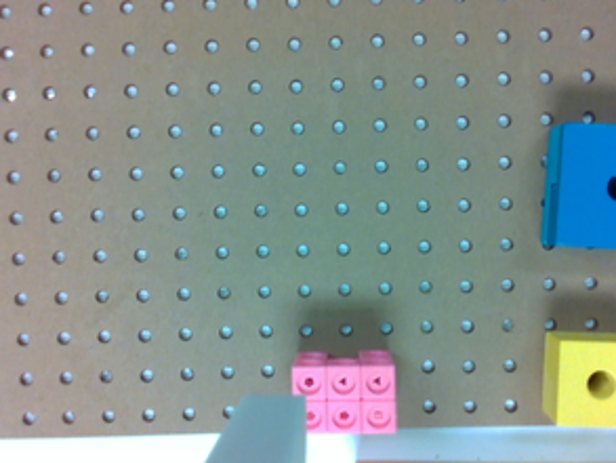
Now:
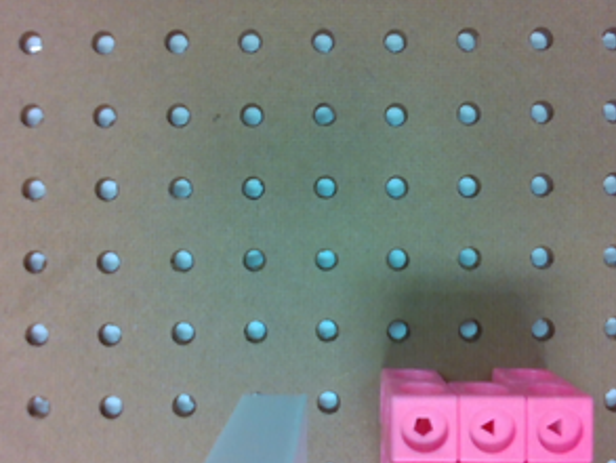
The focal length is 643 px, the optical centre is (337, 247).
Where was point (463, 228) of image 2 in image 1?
[341, 272]
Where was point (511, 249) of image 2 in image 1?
[368, 284]
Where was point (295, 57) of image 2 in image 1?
[244, 179]
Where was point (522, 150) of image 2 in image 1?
[373, 228]
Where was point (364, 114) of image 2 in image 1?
[284, 210]
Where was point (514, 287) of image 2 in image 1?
[369, 305]
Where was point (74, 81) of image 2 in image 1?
[120, 195]
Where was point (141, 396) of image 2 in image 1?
[163, 370]
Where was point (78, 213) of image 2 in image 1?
[125, 269]
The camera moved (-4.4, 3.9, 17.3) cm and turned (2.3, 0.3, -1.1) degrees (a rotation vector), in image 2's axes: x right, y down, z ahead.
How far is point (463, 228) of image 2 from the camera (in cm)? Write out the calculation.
Match in image 1: (341, 272)
Lens distortion: small
Corrected for the turn = (341, 272) rotated by (-2.3, -0.3, 1.1) degrees = (337, 298)
Parallax in x = 337 - 463 = -126 px
Pixels from centre = 337 - 337 = 0 px
Depth = (focal length * move right - pixels from centre * move ahead) / parallax = (643 * (-4.4) - 0 * 17.3) / (-126) = (-2829.2 - 0) / (-126) = -2829.2 / (-126) = 22.5 cm
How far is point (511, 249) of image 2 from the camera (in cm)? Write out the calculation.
Match in image 1: (368, 284)
Lens distortion: small
Corrected for the turn = (368, 284) rotated by (-2.3, -0.3, 1.1) degrees = (364, 311)
Parallax in x = 364 - 511 = -147 px
Pixels from centre = 364 - 337 = 27 px
Depth = (focal length * move right - pixels from centre * move ahead) / parallax = (643 * (-4.4) - 27 * 17.3) / (-147) = (-2829.2 - 467.1) / (-147) = -3296.3 / (-147) = 22.4 cm
